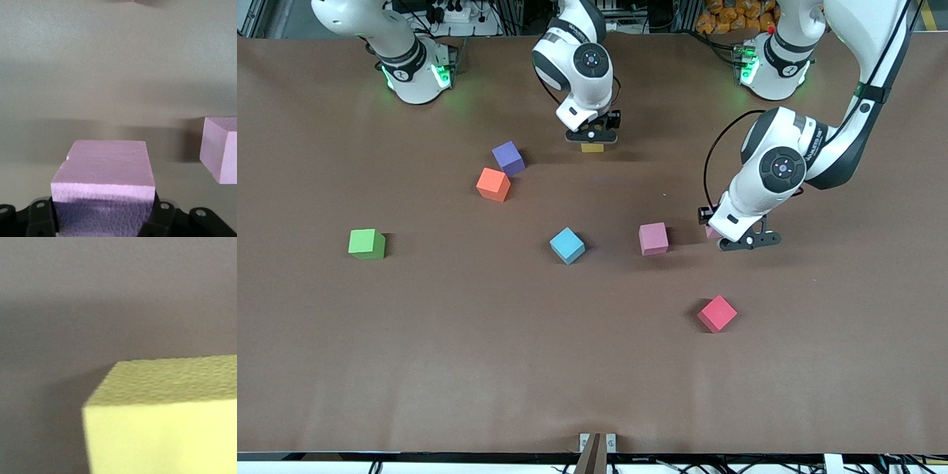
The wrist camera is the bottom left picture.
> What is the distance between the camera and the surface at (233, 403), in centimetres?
about 12.1 centimetres
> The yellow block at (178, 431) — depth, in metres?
about 0.127 metres
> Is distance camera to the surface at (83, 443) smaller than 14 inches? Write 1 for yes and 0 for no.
1
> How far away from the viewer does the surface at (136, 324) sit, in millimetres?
about 180 millimetres
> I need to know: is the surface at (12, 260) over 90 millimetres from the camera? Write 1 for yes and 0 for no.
1
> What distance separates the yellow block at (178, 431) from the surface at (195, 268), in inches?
about 2.9 inches
